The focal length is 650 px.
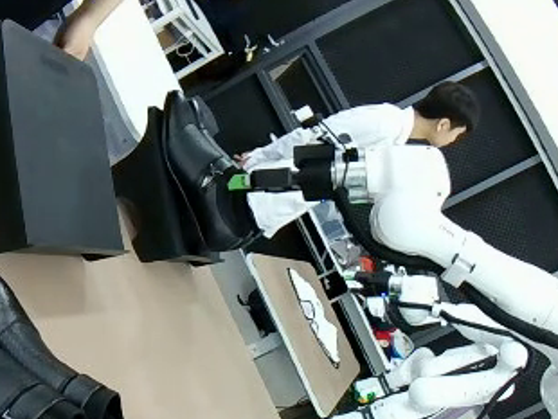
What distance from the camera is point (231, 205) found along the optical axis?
3.423ft

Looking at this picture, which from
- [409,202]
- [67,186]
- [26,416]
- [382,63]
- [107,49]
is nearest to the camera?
[26,416]

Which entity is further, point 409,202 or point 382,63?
point 382,63

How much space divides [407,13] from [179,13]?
155.9cm

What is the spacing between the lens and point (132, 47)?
1.644m

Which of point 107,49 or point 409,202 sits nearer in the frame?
point 409,202

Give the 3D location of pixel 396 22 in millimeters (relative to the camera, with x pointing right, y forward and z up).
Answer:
(802, 4334, 1299)

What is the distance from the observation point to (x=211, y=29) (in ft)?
14.088

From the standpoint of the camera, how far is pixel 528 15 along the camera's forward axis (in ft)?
12.981

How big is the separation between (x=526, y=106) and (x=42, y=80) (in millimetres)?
3812

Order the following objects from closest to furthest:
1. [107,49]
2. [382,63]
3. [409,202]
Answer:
[409,202]
[107,49]
[382,63]

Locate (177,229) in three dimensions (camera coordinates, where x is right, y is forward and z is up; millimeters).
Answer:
(-155, 992, -29)

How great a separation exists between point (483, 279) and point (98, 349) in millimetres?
535

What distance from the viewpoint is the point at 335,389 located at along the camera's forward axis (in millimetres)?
2294

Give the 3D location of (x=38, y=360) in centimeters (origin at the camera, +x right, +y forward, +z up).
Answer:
(-20.0, 50.7, -12.2)

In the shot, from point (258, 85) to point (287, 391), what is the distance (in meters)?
2.750

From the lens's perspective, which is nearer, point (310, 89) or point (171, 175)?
point (171, 175)

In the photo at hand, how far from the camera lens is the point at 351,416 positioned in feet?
6.844

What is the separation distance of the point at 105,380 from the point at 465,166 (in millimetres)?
3772

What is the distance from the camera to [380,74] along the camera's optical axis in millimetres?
4349

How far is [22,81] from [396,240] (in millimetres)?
558

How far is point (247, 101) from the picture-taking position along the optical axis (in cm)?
458.7

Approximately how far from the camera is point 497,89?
162.84 inches
